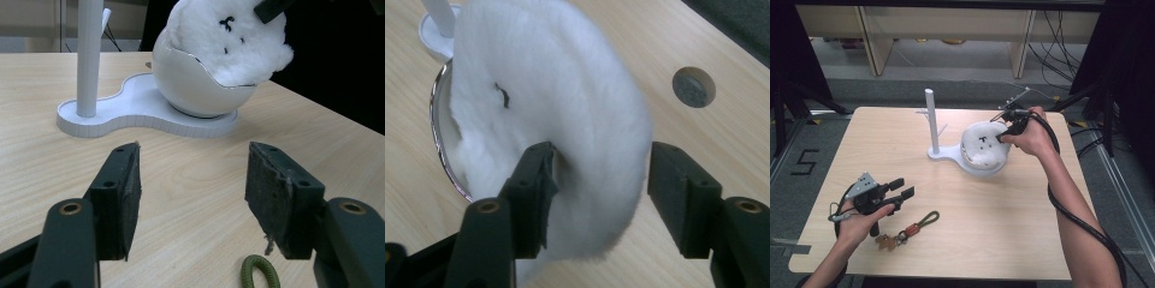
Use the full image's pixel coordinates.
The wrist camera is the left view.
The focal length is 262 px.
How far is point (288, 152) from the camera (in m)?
0.34
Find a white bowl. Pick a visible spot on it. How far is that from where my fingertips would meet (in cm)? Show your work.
Where the fingertips would meet: at (195, 161), depth ≈ 11.4 cm
White bowl: at (189, 84), depth ≈ 28.2 cm
Forward = object depth - fingertip depth = 28.2 - 11.4 = 16.8 cm
Right of the fingertips ≈ 0.8 cm
Down from the fingertips ≈ -7.2 cm
Distance = √(forward² + right² + down²) = √(16.8² + 0.8² + (-7.2)²) = 18.3 cm
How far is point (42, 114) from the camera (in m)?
0.28
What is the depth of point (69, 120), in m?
0.26
